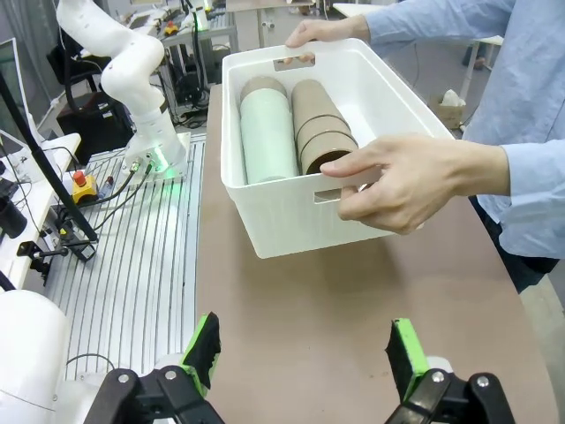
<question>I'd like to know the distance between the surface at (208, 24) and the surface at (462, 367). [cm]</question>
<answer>They're about 256.1 centimeters apart.</answer>
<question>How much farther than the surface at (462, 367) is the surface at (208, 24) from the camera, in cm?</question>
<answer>About 164.9 centimeters.</answer>
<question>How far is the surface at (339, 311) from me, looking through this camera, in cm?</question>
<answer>Roughly 50.2 centimeters from the viewpoint.</answer>
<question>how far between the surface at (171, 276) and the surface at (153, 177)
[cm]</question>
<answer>Roughly 37.2 centimeters.</answer>
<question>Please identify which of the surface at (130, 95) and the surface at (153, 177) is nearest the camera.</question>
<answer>Pretty sure it's the surface at (130, 95).</answer>
